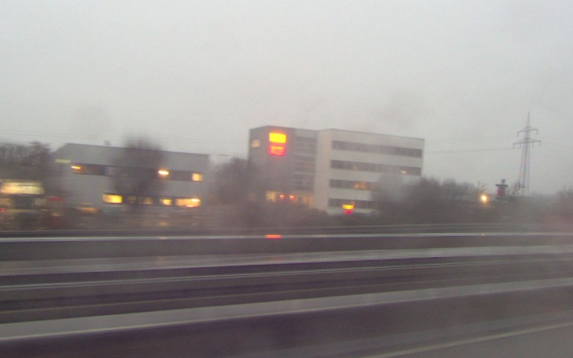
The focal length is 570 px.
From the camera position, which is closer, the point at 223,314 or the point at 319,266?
the point at 223,314

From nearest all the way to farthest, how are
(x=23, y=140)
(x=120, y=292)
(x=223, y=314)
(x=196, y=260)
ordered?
(x=120, y=292), (x=196, y=260), (x=223, y=314), (x=23, y=140)

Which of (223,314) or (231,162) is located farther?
(231,162)

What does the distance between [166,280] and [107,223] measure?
1757cm

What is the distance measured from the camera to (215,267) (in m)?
7.15

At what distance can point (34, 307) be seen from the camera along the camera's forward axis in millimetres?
5038

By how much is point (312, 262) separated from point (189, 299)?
2555 millimetres

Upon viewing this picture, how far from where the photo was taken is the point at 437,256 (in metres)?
9.65

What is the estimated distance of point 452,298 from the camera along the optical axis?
9151mm

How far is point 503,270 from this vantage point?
9546mm

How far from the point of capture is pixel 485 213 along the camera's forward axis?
49.0 m

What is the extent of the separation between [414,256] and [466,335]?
2.32m

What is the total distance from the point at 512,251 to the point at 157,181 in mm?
37297

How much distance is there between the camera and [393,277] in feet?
26.3

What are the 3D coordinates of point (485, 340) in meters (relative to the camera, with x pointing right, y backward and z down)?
(2.27, -6.79, 1.80)

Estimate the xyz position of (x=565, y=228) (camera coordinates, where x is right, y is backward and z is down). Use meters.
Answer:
(5.21, -11.37, 0.92)

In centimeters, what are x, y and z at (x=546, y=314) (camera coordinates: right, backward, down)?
(359, -833, 183)

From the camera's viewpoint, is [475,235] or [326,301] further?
[475,235]

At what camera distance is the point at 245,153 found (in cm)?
5404

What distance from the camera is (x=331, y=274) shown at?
24.0 feet

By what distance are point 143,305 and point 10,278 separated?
4.68ft

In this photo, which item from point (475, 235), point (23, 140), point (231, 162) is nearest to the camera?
point (475, 235)

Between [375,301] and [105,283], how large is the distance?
4071 mm
